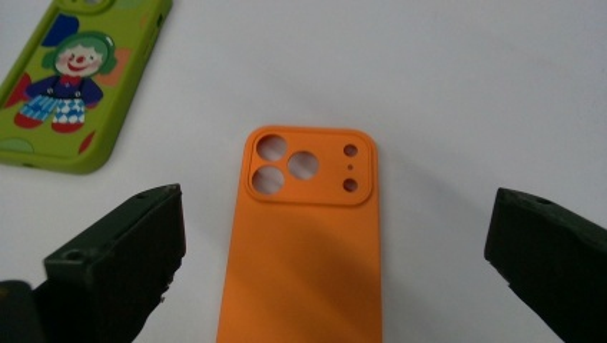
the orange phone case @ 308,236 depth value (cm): 15.6
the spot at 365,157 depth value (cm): 16.9
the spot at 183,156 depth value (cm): 18.5
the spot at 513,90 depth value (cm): 19.6
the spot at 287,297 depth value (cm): 14.6
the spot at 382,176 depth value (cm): 17.7
